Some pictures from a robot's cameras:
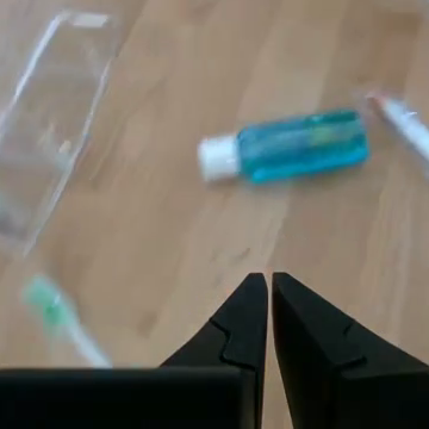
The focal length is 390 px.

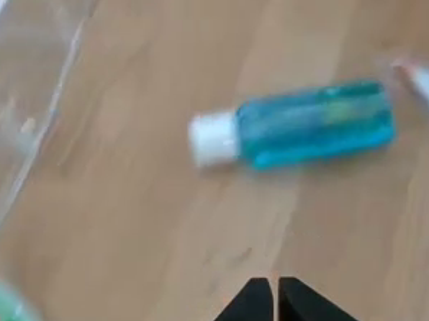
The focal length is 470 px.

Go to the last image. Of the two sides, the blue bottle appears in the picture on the right.
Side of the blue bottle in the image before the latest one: right.
